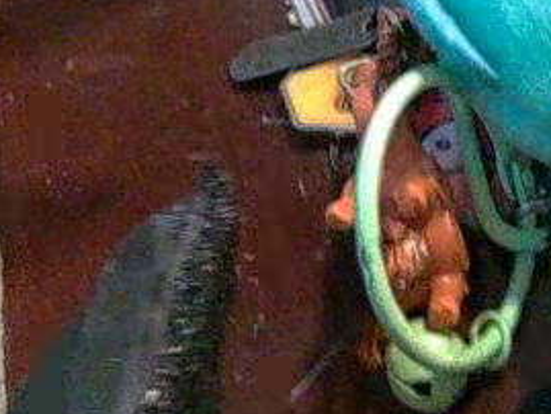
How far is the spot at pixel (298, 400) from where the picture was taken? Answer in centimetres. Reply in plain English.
Relative to the camera, the spot at pixel (298, 400) sits at a depth of 13.9 cm.
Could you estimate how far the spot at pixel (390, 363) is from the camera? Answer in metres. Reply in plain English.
The range from the camera to the spot at pixel (390, 363) is 0.124 m.
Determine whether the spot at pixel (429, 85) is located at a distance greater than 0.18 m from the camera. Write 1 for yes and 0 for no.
0
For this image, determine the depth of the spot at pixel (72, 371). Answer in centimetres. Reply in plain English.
The distance between the lens and the spot at pixel (72, 371) is 8.1 cm.
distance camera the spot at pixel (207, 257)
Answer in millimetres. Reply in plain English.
The camera is separated from the spot at pixel (207, 257) by 93 mm.
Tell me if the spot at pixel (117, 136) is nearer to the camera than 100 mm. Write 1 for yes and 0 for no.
0
